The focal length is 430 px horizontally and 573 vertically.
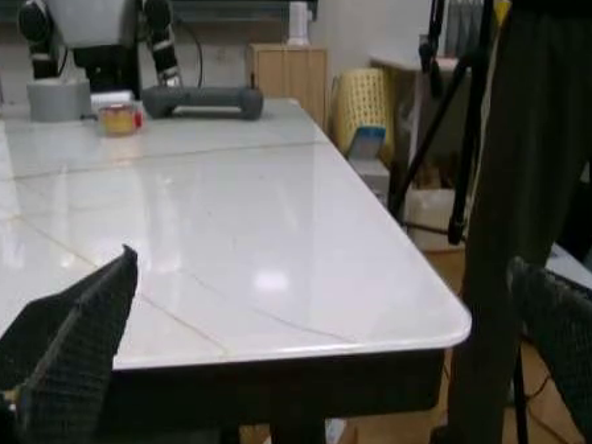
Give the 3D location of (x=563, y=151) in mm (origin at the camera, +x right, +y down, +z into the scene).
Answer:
(448, -88, 737)

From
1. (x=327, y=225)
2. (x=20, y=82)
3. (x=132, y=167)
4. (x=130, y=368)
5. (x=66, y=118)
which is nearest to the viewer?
(x=130, y=368)

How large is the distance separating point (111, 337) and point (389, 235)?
0.914 feet

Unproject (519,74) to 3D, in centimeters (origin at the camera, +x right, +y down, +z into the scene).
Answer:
(37.6, -18.5, 74.2)

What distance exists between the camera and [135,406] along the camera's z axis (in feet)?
0.73

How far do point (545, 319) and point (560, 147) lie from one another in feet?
2.43

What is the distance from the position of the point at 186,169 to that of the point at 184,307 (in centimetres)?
26.0

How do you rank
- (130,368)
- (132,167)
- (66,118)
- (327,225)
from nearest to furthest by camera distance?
(130,368)
(327,225)
(132,167)
(66,118)

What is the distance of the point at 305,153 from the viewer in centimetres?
55.9

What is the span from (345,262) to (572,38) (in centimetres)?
60.6

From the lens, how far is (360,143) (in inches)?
85.96

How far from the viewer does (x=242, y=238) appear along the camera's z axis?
0.34 meters

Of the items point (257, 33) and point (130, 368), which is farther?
point (257, 33)

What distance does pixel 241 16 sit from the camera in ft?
7.50

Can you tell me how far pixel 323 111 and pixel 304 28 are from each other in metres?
0.33

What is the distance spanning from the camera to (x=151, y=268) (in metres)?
0.29

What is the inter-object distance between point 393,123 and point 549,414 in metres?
1.29

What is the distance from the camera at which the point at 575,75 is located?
2.315 feet

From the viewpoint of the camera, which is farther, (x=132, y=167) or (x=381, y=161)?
(x=381, y=161)

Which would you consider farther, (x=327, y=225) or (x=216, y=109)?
(x=216, y=109)

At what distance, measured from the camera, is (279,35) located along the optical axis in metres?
2.44

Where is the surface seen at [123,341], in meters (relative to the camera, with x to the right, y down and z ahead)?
(-0.094, 0.049, 0.223)

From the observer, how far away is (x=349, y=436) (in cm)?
106.2
